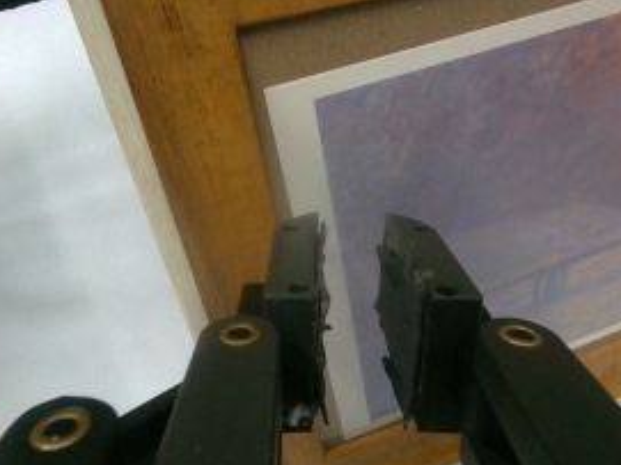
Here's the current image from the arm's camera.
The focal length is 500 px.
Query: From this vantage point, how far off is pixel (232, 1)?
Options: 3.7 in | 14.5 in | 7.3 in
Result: 3.7 in
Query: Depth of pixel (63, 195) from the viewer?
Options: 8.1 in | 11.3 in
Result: 11.3 in
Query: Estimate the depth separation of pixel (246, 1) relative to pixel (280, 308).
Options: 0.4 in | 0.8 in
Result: 0.8 in
